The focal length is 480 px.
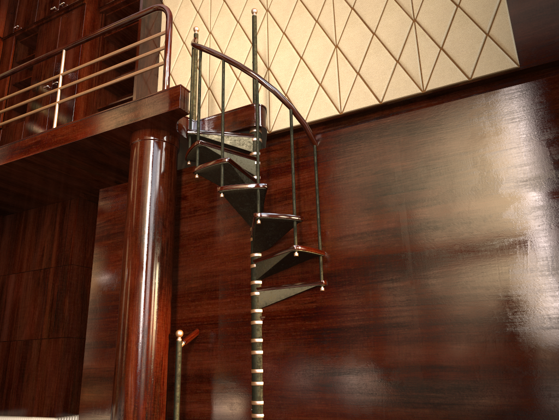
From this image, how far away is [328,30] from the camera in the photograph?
3836 mm

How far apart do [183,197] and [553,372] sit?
7.79 feet

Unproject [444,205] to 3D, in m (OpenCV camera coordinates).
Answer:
(0.85, -0.02, 2.50)

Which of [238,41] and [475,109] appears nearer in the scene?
[475,109]

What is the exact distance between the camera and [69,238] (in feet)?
14.0

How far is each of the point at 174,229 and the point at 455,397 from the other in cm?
188

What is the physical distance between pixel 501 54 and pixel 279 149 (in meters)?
1.57

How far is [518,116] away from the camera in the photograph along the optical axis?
244 cm

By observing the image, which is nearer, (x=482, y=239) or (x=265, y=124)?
(x=482, y=239)

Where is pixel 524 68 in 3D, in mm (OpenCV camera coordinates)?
(1557, -897, 3078)

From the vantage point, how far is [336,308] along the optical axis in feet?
8.63

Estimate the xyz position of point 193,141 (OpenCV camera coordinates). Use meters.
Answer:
(-0.57, -0.45, 3.19)

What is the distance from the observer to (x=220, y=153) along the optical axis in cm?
295

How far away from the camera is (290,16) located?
408cm

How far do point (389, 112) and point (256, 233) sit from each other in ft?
4.83

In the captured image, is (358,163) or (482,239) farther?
(358,163)

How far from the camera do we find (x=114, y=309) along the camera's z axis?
3.39 metres

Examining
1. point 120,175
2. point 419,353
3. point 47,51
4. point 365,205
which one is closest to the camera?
point 419,353

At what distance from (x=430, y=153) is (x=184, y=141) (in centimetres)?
164

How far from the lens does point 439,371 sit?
7.58 ft

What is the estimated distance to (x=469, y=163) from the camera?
8.19 feet

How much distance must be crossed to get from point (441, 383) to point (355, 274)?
2.23ft

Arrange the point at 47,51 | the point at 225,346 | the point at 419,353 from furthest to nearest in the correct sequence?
the point at 47,51
the point at 225,346
the point at 419,353
